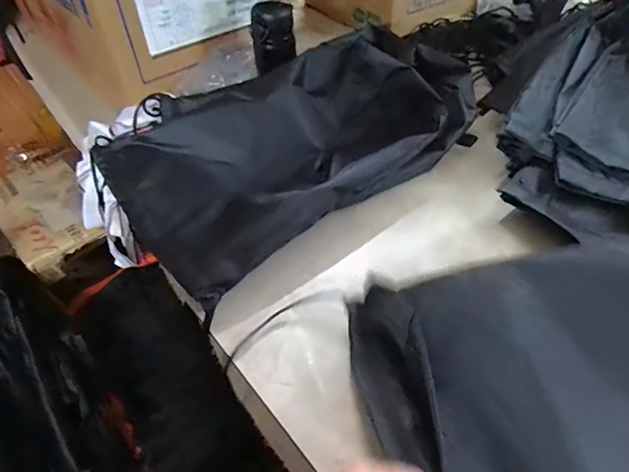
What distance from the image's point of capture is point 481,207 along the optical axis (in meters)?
0.528

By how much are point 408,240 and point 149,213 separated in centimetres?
30.4

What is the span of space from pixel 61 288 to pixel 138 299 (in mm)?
505

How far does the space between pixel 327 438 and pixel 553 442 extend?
6.70 inches

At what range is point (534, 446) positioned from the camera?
0.300 meters

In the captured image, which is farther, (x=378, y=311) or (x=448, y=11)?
(x=448, y=11)

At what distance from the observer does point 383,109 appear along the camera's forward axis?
606 mm

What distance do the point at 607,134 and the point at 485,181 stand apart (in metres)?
0.149

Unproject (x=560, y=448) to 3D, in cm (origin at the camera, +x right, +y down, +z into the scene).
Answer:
(17.5, 15.1, 30.0)

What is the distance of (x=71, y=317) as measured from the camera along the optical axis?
874mm

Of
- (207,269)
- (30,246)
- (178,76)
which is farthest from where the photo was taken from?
(30,246)

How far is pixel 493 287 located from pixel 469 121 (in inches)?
10.96

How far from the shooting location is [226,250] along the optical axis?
1.455ft

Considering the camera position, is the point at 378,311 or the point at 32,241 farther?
the point at 32,241

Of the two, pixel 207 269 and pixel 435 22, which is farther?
pixel 435 22

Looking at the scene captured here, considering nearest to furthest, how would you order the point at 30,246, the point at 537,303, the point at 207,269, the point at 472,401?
the point at 472,401
the point at 537,303
the point at 207,269
the point at 30,246

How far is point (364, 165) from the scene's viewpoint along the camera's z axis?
0.489 metres

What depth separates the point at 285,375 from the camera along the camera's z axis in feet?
1.280

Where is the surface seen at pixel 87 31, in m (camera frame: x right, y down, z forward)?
(-0.314, -0.282, 0.585)

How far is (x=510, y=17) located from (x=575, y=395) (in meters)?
0.804

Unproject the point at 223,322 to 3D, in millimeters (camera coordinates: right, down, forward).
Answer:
(-91, 86, 421)

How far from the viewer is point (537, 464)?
292 mm

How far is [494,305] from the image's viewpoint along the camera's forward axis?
1.218 ft
